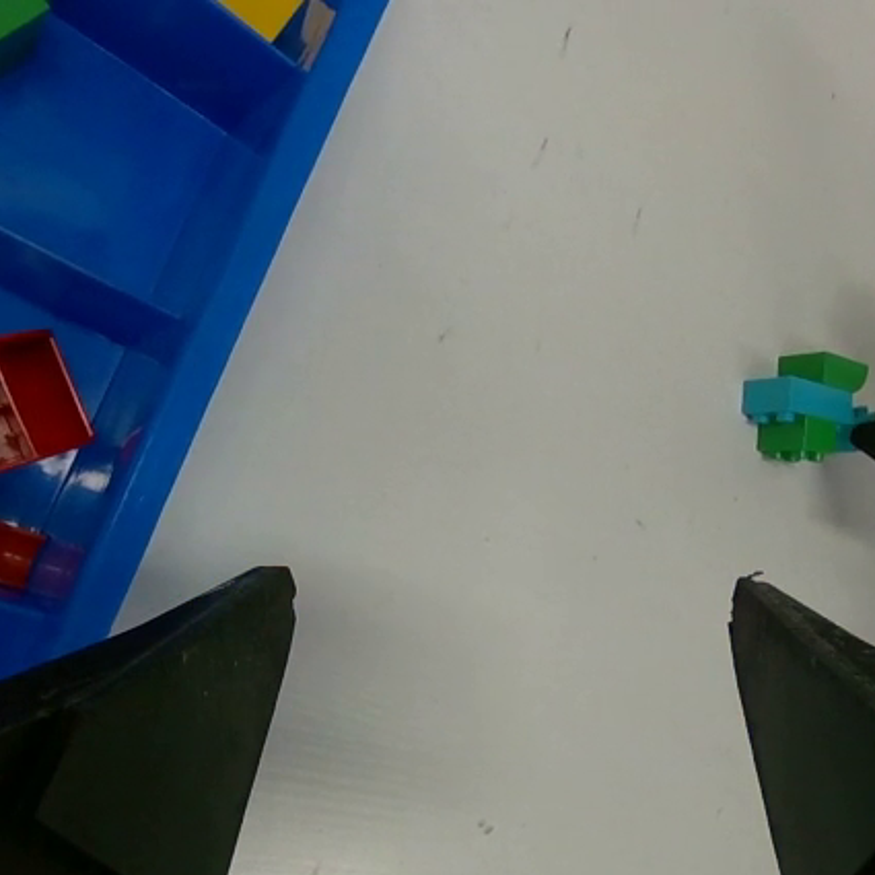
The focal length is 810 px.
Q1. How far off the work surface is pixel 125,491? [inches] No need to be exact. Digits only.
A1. 3

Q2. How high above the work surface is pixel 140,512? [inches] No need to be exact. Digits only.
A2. 3

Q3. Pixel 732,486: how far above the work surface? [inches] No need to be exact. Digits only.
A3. 0

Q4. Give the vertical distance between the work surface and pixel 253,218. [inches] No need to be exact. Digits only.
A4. 3

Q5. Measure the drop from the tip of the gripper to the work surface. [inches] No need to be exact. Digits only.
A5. 7

